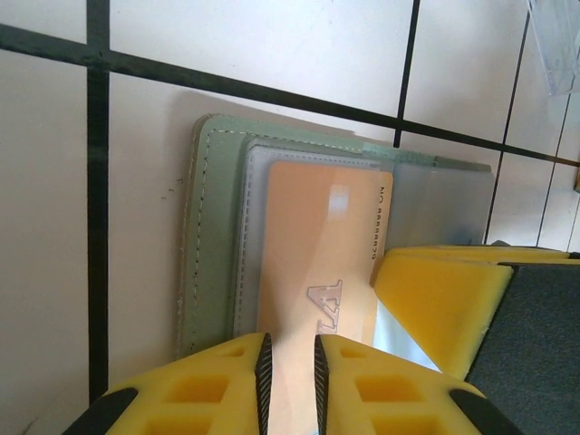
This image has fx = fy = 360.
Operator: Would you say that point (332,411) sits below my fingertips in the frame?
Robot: yes
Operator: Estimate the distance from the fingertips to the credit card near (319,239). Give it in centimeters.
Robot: 3.2
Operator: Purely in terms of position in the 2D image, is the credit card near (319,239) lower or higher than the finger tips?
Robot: higher
